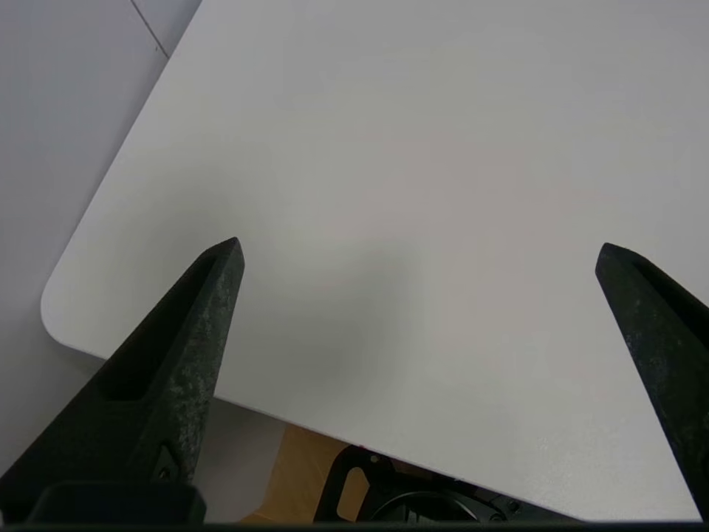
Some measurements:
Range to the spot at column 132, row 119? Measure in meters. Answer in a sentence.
The z-distance from the camera to the spot at column 132, row 119 is 0.311 m.

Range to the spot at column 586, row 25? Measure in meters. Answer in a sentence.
The z-distance from the camera to the spot at column 586, row 25 is 0.304 m.

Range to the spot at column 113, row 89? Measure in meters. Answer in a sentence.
The z-distance from the camera to the spot at column 113, row 89 is 0.290 m.

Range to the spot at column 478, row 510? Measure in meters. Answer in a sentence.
The z-distance from the camera to the spot at column 478, row 510 is 0.229 m.

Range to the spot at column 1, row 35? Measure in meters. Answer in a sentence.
The z-distance from the camera to the spot at column 1, row 35 is 0.218 m.

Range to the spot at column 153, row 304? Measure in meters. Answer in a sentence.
The z-distance from the camera to the spot at column 153, row 304 is 0.268 m.

